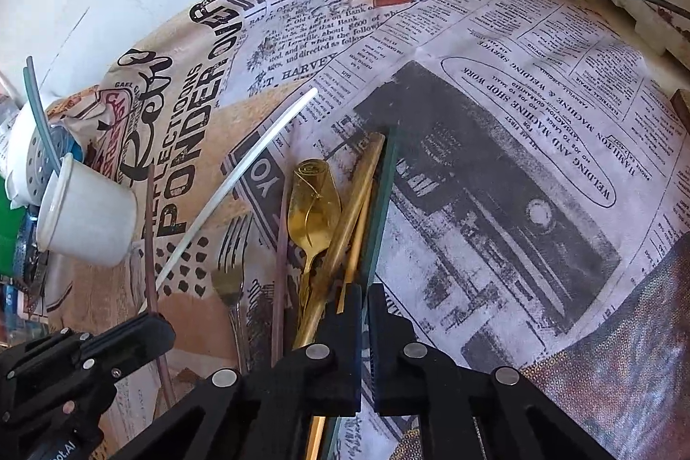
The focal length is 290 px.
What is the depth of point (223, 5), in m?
0.230
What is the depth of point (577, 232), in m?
0.112
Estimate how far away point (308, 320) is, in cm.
13.2
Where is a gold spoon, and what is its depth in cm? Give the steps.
Location: (315, 201)
Endpoints: (299, 321), (321, 160)
Size in pixels = √((321 − 299)² + (321 − 160)²) = 162 px
True size ≈ 8.2 cm
Depth = focal length × true size / size in pixels = 290 × 8.2 / 162 = 14.7 cm
